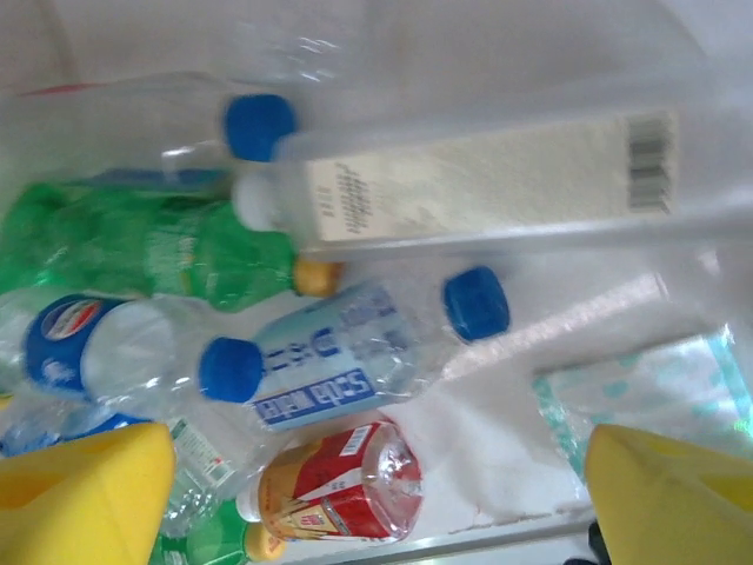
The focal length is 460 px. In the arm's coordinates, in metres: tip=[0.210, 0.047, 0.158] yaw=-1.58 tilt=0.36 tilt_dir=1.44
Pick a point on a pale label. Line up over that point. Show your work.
Pale label: at (471, 194)
Where the gripper would land: (491, 232)
Gap right in the image ≈ -0.002 m
Gap up in the image ≈ 0.031 m
Image right, in the arm's axes = (cos(yaw), sin(yaw)) = (cos(-1.58), sin(-1.58)) = (-0.009, -1.000)
Image up, in the arm's axes = (-sin(yaw), cos(yaw)) = (1.000, -0.009)
Move = gap right * image right + gap up * image up = -0.002 * (-0.009, -1.000) + 0.031 * (1.000, -0.009) = (0.031, 0.002) m
Target = tip + move = (0.210, 0.047) + (0.031, 0.002) = (0.241, 0.049) m
Distance to move = sqrt(0.031^2 + 0.002^2) = 0.031 m
Lined up before the move (within 0.02 m)? 0.031 >= 0.02, so no
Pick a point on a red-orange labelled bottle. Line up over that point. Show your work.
Red-orange labelled bottle: at (342, 485)
Where the gripper would land: (491, 232)
Gap right in the image ≈ -0.059 m
Gap up in the image ≈ -0.139 m
Image right, in the arm's axes = (cos(yaw), sin(yaw)) = (cos(-1.58), sin(-1.58)) = (-0.009, -1.000)
Image up, in the arm's axes = (-sin(yaw), cos(yaw)) = (1.000, -0.009)
Move = gap right * image right + gap up * image up = -0.059 * (-0.009, -1.000) + (-0.139) * (1.000, -0.009) = (-0.138, 0.060) m
Target = tip + move = (0.210, 0.047) + (-0.138, 0.060) = (0.072, 0.107) m
Distance to move = sqrt((-0.138)^2 + 0.060^2) = 0.150 m
Lined up before the move (within 0.02 m)? 0.150 >= 0.02, so no
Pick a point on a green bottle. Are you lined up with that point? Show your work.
Green bottle: at (142, 252)
Where the gripper would land: (491, 232)
Gap right in the image ≈ -0.166 m
Gap up in the image ≈ -0.014 m
Image right, in the arm's axes = (cos(yaw), sin(yaw)) = (cos(-1.58), sin(-1.58)) = (-0.009, -1.000)
Image up, in the arm's axes = (-sin(yaw), cos(yaw)) = (1.000, -0.009)
Move = gap right * image right + gap up * image up = -0.166 * (-0.009, -1.000) + (-0.014) * (1.000, -0.009) = (-0.013, 0.166) m
Target = tip + move = (0.210, 0.047) + (-0.013, 0.166) = (0.197, 0.213) m
Distance to move = sqrt((-0.013)^2 + 0.166^2) = 0.167 m
Lined up (within 0.02 m)? 0.167 >= 0.02, so no
